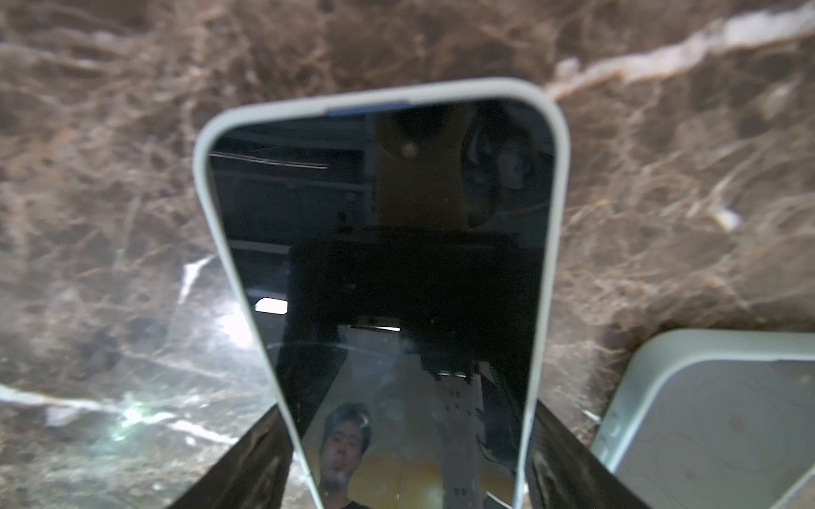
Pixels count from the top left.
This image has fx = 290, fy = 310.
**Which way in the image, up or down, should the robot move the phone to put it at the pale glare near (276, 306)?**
Down.

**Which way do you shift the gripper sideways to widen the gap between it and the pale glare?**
Right.

